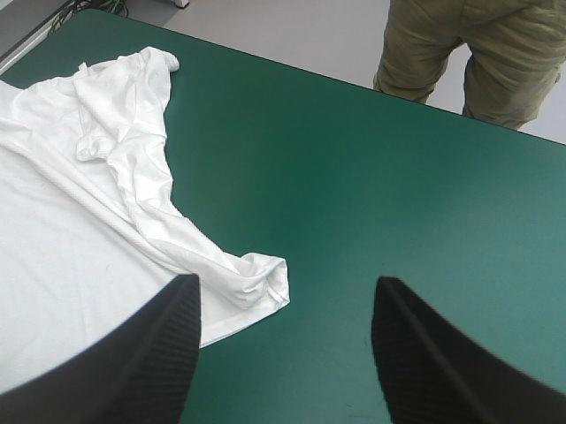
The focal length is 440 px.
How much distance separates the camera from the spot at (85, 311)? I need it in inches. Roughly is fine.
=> 21 in
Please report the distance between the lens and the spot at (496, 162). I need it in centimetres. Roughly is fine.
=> 59 cm
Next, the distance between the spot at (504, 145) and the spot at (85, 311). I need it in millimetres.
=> 589 mm
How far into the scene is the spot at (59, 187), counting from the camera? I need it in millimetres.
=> 635 mm
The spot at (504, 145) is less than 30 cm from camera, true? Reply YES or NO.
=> NO
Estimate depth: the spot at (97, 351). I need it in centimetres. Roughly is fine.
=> 8 cm
